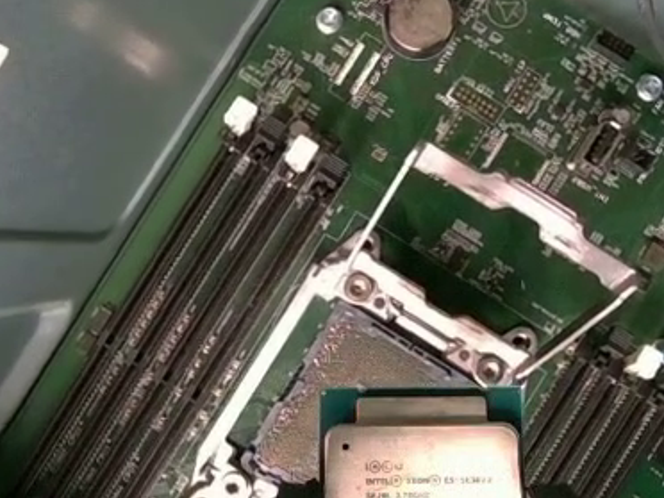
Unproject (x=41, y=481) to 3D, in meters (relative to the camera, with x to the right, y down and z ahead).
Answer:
(-0.088, 0.071, 0.223)

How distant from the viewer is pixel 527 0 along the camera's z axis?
213 mm

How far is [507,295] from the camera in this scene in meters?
0.213

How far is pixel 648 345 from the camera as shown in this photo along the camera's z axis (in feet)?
0.691

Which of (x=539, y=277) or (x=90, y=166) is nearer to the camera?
(x=90, y=166)

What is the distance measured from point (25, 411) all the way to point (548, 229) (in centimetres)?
16.6

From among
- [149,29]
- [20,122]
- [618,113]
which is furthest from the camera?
[618,113]

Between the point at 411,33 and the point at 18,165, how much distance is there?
119mm

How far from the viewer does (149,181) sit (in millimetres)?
214

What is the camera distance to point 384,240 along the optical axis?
0.215m

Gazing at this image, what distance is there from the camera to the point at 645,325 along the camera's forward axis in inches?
8.31

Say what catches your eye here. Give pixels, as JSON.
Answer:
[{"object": "cpu cover", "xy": [504, 200]}]

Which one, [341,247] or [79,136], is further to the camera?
[341,247]

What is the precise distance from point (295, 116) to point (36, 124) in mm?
91

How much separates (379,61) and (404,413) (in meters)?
0.112

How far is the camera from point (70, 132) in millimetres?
155

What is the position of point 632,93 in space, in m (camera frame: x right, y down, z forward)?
(0.093, -0.048, 0.211)

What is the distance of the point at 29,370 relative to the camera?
221 mm
